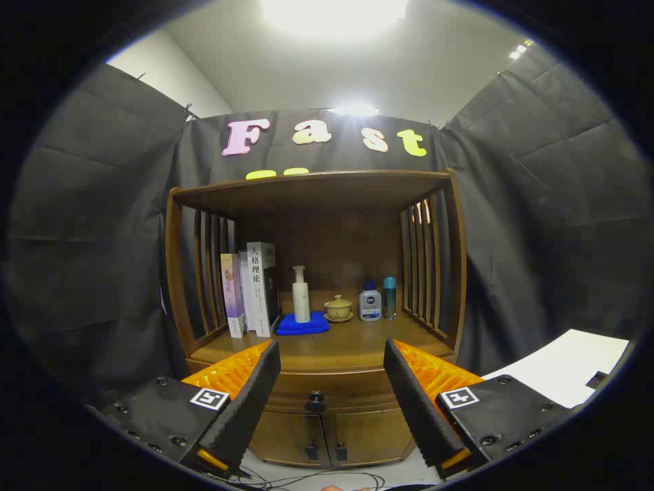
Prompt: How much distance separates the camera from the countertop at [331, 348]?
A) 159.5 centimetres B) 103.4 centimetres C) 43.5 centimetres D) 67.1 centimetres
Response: C

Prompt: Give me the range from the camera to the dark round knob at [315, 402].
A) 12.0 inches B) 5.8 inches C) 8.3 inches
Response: A

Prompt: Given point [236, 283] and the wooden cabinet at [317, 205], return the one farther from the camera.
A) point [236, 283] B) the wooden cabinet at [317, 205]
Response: B

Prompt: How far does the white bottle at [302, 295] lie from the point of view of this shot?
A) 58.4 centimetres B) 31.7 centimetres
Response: A

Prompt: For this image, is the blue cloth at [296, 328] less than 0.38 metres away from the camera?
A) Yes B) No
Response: B

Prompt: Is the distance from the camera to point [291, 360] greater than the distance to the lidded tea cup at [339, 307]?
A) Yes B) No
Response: B

